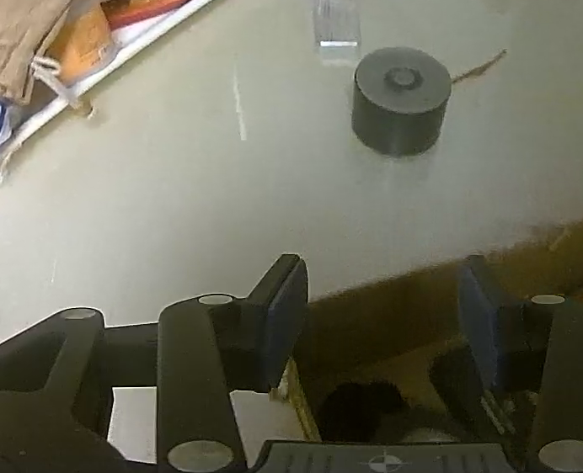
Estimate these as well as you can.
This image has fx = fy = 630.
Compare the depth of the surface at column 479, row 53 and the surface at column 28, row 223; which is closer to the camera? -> The surface at column 28, row 223
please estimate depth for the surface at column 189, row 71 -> ~42.2 cm
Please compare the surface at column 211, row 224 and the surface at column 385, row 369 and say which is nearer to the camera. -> The surface at column 385, row 369
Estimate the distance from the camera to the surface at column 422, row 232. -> ~34.8 cm
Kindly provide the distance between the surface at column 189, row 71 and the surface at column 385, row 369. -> ~24.8 cm
